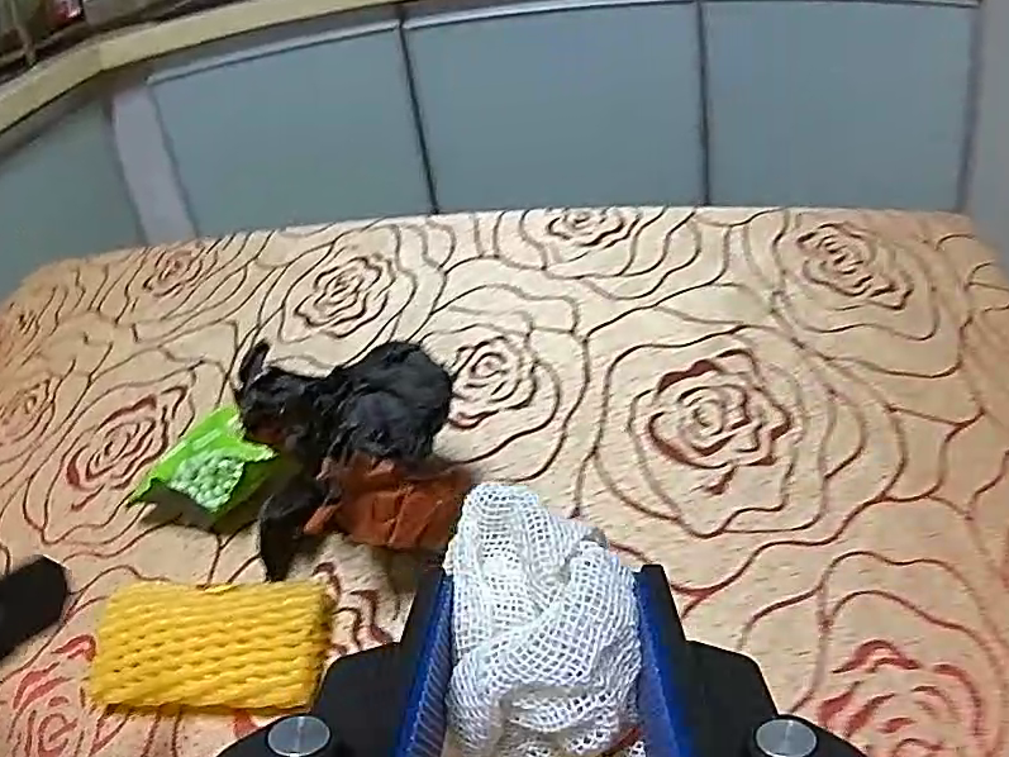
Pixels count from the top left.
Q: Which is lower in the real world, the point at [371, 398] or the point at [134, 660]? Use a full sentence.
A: Of the point at [371, 398] and the point at [134, 660], the point at [134, 660] is lower.
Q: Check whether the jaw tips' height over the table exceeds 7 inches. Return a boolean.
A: false
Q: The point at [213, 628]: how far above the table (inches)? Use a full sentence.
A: The point at [213, 628] is 0.7 inches above the table.
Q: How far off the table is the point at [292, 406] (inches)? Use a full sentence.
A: Relative to the table, the height of the point at [292, 406] is 2.3 inches.
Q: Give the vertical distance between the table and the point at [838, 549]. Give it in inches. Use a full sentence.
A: The point at [838, 549] is 0.0 inches above the table.
